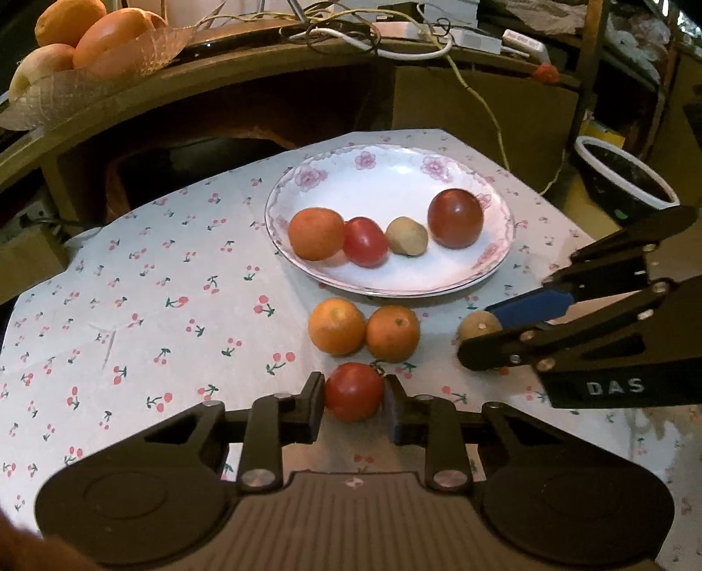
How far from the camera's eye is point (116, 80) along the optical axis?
175mm

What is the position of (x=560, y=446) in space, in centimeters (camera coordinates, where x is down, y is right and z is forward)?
(3.4, 5.0, 6.2)

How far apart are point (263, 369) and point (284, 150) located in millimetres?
292

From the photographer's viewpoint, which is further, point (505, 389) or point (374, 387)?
point (505, 389)

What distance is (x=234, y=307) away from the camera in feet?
0.68

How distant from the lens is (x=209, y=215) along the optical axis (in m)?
0.27

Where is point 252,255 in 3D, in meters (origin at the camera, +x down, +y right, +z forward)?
(-0.037, -0.076, 0.236)

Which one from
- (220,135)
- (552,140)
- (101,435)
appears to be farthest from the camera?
(552,140)

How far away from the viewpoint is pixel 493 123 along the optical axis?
408 mm

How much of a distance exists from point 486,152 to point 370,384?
45.4 centimetres

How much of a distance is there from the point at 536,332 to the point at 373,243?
0.381 feet

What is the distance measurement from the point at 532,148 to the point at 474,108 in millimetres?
177

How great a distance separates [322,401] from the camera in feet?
0.44

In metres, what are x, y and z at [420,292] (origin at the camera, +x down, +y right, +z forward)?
(-0.006, 0.035, 0.170)

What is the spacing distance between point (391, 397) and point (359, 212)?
171mm

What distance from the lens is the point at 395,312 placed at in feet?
0.57

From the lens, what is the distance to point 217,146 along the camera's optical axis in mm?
341

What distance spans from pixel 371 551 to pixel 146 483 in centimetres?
4.5

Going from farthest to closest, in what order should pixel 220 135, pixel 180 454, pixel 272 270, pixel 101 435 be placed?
pixel 220 135 → pixel 272 270 → pixel 101 435 → pixel 180 454

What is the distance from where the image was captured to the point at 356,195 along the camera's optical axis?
26.8 cm

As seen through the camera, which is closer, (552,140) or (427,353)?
(427,353)

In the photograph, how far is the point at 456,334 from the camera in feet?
0.64

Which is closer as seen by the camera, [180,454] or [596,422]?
[180,454]
